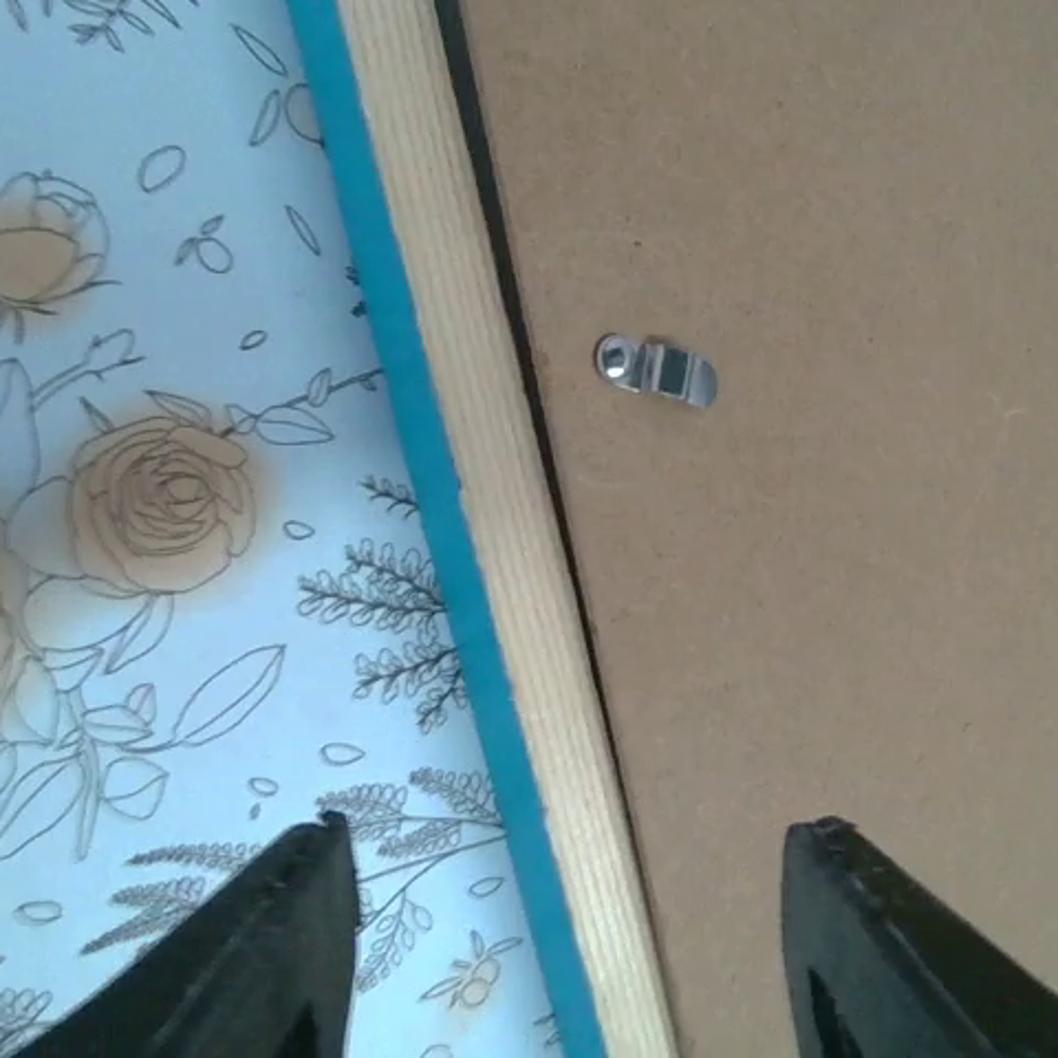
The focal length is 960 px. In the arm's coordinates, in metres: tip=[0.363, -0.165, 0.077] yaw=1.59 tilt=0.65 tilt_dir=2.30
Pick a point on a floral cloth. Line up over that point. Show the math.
Floral cloth: at (29, 640)
Going straight down, the gripper lands at: (360, 729)
Gap right in the picture: about -0.047 m
Gap up in the picture: about 0.019 m
Picture right, in the arm's axes = (cos(yaw), sin(yaw)) = (cos(1.59), sin(1.59)) = (-0.019, 1.000)
Picture up, in the arm's axes = (-sin(yaw), cos(yaw)) = (-1.000, -0.019)
Move = gap right * picture right + gap up * picture up = -0.047 * (-0.019, 1.000) + 0.019 * (-1.000, -0.019) = (-0.018, -0.047) m
Goal = tip + move = (0.363, -0.165) + (-0.018, -0.047) = (0.345, -0.212) m
Distance to move = sqrt((-0.018)^2 + (-0.047)^2) = 0.050 m
Lined up to begin with (within 0.02 m)? 0.050 >= 0.02, so no
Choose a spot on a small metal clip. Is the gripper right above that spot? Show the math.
Small metal clip: at (646, 364)
Going straight down, the gripper lands at: (360, 729)
Gap right in the picture: about 0.051 m
Gap up in the picture: about 0.060 m
Picture right, in the arm's axes = (cos(yaw), sin(yaw)) = (cos(1.59), sin(1.59)) = (-0.019, 1.000)
Picture up, in the arm's axes = (-sin(yaw), cos(yaw)) = (-1.000, -0.019)
Move = gap right * picture right + gap up * picture up = 0.051 * (-0.019, 1.000) + 0.060 * (-1.000, -0.019) = (-0.061, 0.050) m
Goal = tip + move = (0.363, -0.165) + (-0.061, 0.050) = (0.302, -0.115) m
Distance to move = sqrt((-0.061)^2 + 0.050^2) = 0.079 m
Lined up (within 0.02 m)? 0.079 >= 0.02, so no
